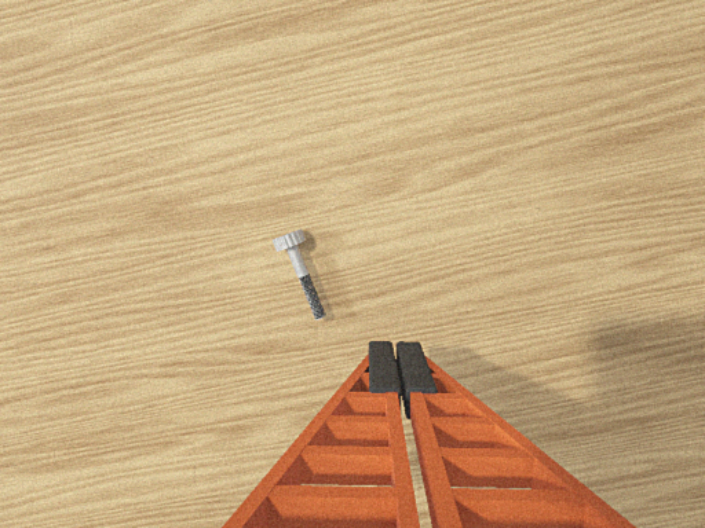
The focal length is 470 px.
### camera to the bolt @ [300, 268] distance pls
(in centimetres) A rough figure will do. Digits only.
18

### camera to the point at [182, 318] distance pls
(in centimetres) A rough figure will do. Digits only.
19

### camera to the point at [408, 46] distance pls
(in centimetres) A rough figure will do. Digits only.
17

### camera to the point at [423, 211] distance pls
(in centimetres) A rough figure will do. Digits only.
18

